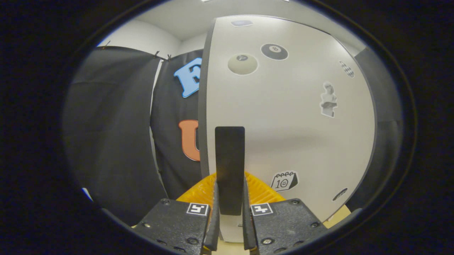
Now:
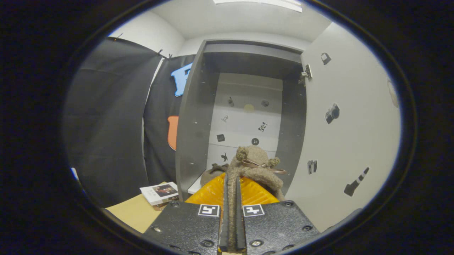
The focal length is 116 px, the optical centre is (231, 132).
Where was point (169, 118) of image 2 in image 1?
[181, 123]
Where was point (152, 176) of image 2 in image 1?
[171, 190]
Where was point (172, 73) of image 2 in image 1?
[175, 73]
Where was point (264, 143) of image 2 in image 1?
hidden
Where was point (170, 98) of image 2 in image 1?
[178, 101]
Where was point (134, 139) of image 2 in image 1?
[144, 152]
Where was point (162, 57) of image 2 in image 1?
[160, 59]
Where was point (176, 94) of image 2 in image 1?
[184, 95]
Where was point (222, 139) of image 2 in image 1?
hidden
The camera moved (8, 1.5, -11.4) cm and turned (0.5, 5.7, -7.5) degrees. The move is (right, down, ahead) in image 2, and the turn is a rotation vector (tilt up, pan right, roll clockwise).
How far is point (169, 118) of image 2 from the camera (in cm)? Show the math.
Same point in image 1: (181, 123)
Lens distortion: too large to triangulate
Estimated depth ≈ 75.3 cm
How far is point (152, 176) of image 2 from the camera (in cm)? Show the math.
Same point in image 1: (171, 190)
Lens distortion: too large to triangulate
Estimated depth ≈ 76.7 cm
